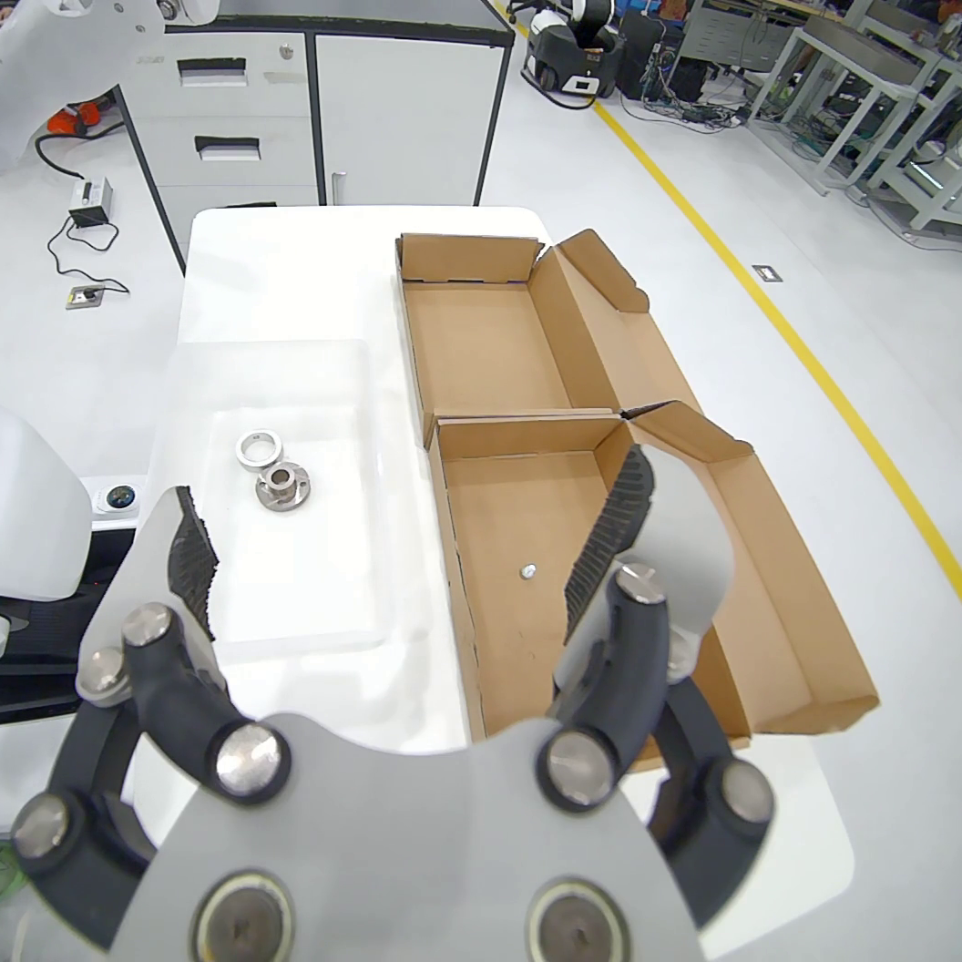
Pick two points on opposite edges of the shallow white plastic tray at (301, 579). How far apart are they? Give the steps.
True size: about 30.5 cm
Edges: (247, 343), (278, 654)
Size in the image = sqrt((278 - 247)^2 + (654 - 343)^2) = 313 px
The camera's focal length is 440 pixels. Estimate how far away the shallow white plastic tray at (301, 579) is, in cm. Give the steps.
Depth = focal length * true size / size in the image = 440 * 30.5 / 313 = 42.9 cm
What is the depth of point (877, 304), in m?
2.015
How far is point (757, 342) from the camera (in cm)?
178.2
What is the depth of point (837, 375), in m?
1.716
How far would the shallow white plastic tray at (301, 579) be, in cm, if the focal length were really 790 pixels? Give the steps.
Depth = focal length * true size / size in the image = 790 * 30.5 / 313 = 77.0 cm
